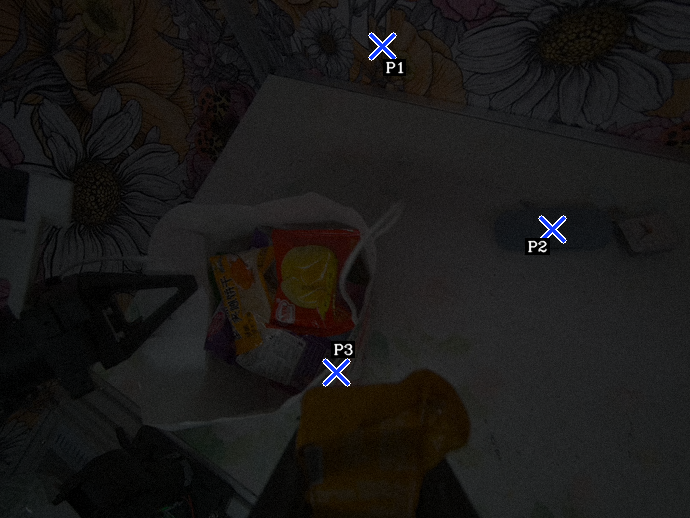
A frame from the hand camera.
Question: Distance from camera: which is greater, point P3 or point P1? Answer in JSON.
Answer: {"estimate": "point P1"}

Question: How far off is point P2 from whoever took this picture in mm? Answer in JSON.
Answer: {"estimate_mm": 413}

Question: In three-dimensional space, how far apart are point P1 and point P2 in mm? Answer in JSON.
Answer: {"estimate_mm": 445}

